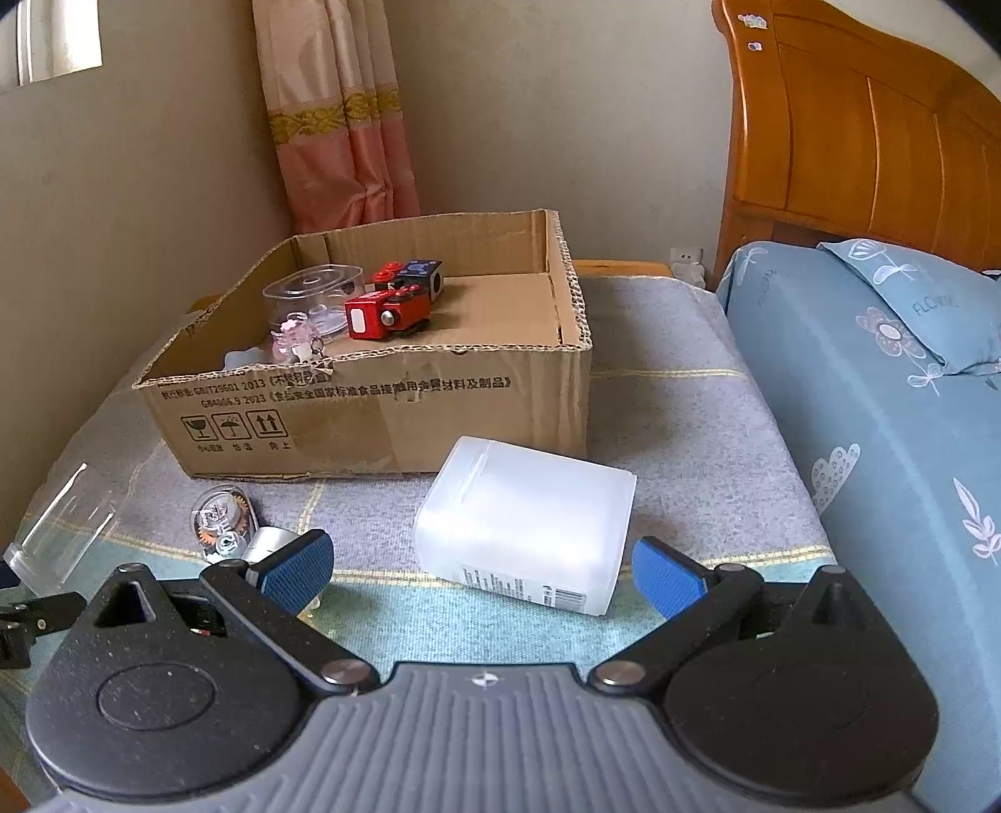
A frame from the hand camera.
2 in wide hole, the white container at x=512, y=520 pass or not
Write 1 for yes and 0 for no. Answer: 0
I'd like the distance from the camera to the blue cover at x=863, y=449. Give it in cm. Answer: around 44.1 cm
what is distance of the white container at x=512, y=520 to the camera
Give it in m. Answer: around 0.181 m
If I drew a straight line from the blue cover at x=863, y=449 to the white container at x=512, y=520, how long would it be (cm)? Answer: around 53.3 cm
